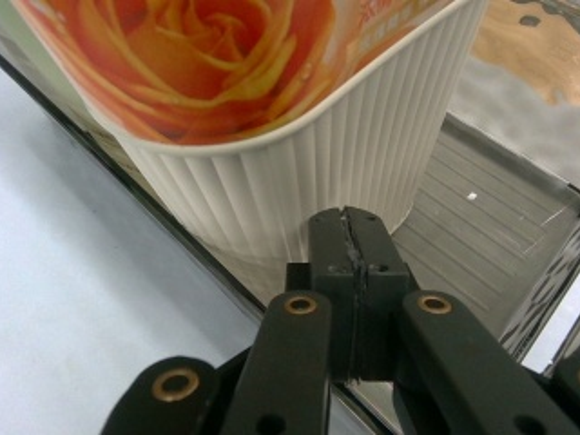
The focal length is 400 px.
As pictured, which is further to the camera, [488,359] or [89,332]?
[89,332]

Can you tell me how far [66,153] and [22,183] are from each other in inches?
1.04

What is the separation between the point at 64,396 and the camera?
16.3 cm

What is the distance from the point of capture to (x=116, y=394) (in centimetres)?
16.1

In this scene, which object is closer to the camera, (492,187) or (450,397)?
(450,397)

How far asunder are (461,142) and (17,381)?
0.759 ft

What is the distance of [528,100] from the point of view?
172 mm

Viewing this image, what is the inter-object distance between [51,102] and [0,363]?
0.116 m

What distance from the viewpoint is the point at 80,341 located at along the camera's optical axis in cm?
17.2

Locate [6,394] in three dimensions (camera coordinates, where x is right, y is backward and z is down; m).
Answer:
(-0.115, -0.165, 0.072)

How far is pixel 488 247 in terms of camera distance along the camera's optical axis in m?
0.176

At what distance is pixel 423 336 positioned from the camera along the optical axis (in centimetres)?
6.1

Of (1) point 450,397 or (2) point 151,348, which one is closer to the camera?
(1) point 450,397

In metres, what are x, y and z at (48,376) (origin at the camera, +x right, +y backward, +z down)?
(-0.100, -0.167, 0.066)

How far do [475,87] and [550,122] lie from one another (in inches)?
1.47

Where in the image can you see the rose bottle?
(287, 182)

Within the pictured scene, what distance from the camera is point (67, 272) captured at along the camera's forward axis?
0.614 feet

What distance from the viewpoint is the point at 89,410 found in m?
0.159
